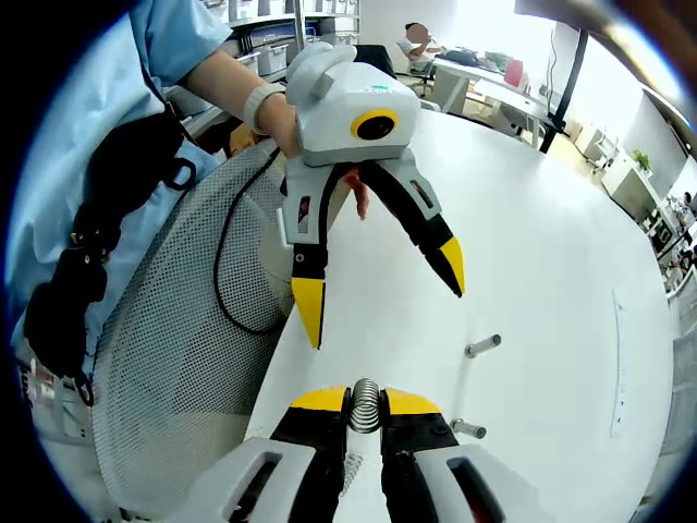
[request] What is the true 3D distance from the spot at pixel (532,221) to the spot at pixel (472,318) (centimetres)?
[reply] The distance of the spot at pixel (532,221) from the spot at pixel (472,318) is about 24.4 cm.
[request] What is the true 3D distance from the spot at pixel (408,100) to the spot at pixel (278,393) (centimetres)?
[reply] The distance of the spot at pixel (408,100) from the spot at pixel (278,393) is about 27.6 cm.
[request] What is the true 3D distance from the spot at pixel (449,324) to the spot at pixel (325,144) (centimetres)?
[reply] The distance of the spot at pixel (449,324) from the spot at pixel (325,144) is about 22.3 cm.
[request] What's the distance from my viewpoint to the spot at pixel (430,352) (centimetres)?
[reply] From the viewpoint of this photo, the spot at pixel (430,352) is 23.6 cm away.
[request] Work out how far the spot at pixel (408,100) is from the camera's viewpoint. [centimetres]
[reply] Relative to the camera, the spot at pixel (408,100) sits at a depth of 9.5 cm.
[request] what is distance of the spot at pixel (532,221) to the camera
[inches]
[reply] From where the picture was taken, the spot at pixel (532,221) is about 12.8 in away.
